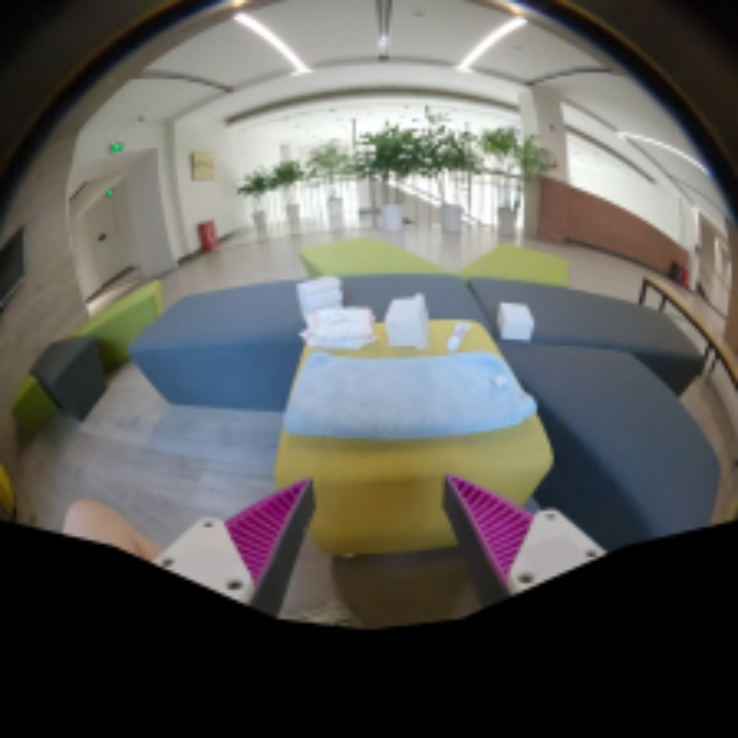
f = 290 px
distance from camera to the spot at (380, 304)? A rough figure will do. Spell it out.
eighty-seven centimetres
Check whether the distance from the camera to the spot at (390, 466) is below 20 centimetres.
no
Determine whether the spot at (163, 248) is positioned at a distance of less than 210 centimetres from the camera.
no
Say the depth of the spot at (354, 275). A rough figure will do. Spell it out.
one hundred eleven centimetres
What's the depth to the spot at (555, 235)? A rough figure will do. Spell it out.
three hundred sixty-two centimetres
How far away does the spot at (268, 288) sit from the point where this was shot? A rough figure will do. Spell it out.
one hundred eight centimetres
